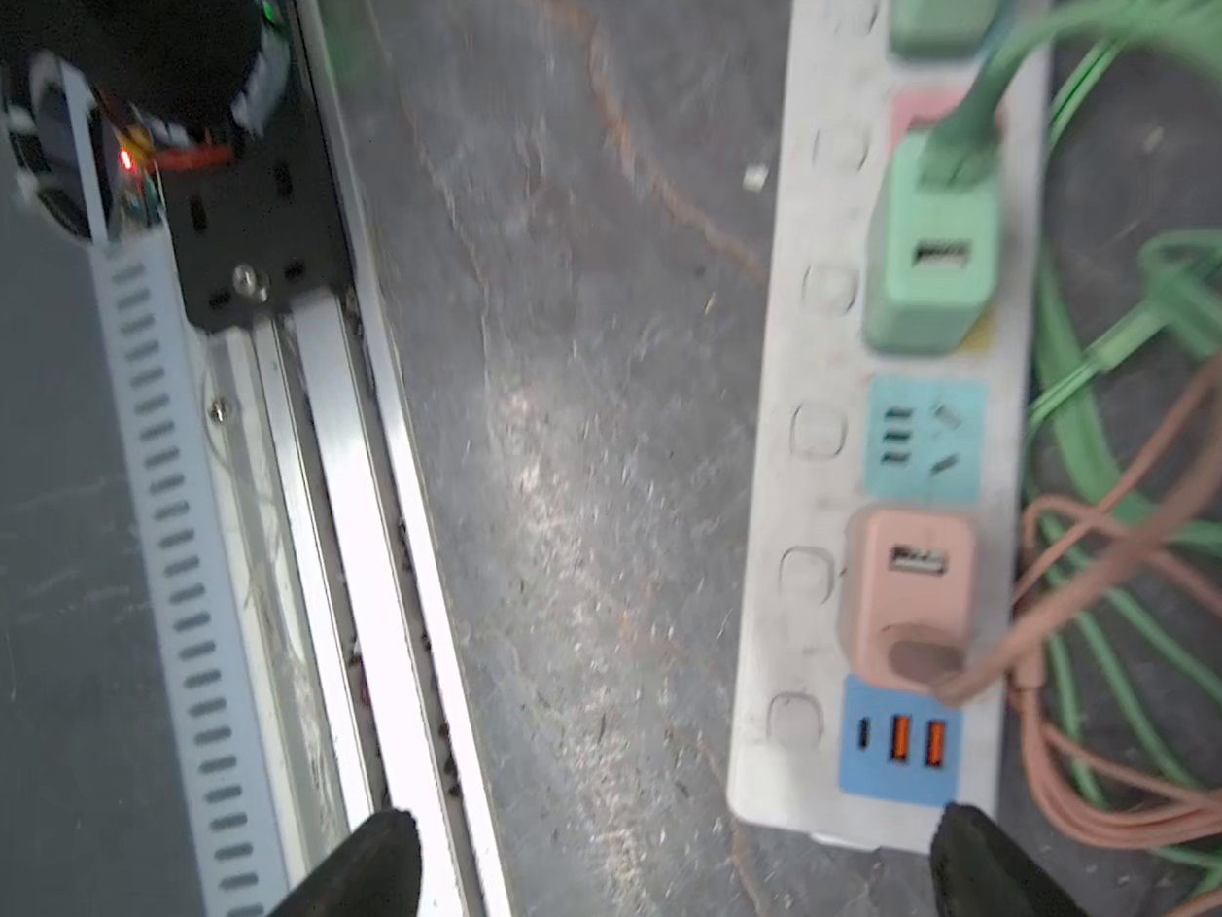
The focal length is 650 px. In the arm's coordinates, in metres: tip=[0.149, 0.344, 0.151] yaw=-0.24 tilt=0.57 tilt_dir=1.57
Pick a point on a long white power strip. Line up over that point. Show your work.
Long white power strip: pixel (779, 551)
Spot straight below the gripper: (729, 668)
Offset right in the picture ≈ 0.018 m
Offset up in the picture ≈ 0.039 m
Picture right, in the arm's axes = (cos(yaw), sin(yaw)) = (cos(-0.24), sin(-0.24)) = (0.971, -0.238)
Picture up, in the arm's axes = (-sin(yaw), cos(yaw)) = (0.238, 0.971)
Move = offset right · picture right + offset up · picture up = 0.018 · (0.971, -0.238) + 0.039 · (0.238, 0.971) = (0.027, 0.034) m
Target = tip + move = (0.149, 0.344) + (0.027, 0.034) = (0.176, 0.378) m
Length of the move = √(0.027² + 0.034²) = 0.043 m
Lined up before moving (within 0.02 m)? 0.043 ≥ 0.02, so no
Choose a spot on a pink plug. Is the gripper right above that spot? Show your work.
Pink plug: pixel (907, 582)
Spot straight below the gripper: (729, 668)
Offset right in the picture ≈ 0.052 m
Offset up in the picture ≈ 0.032 m
Picture right, in the arm's axes = (cos(yaw), sin(yaw)) = (cos(-0.24), sin(-0.24)) = (0.971, -0.238)
Picture up, in the arm's axes = (-sin(yaw), cos(yaw)) = (0.238, 0.971)
Move = offset right · picture right + offset up · picture up = 0.052 · (0.971, -0.238) + 0.032 · (0.238, 0.971) = (0.058, 0.019) m
Target = tip + move = (0.149, 0.344) + (0.058, 0.019) = (0.207, 0.363) m
Length of the move = √(0.058² + 0.019²) = 0.061 m
Lined up (within 0.02 m)? 0.061 ≥ 0.02, so no
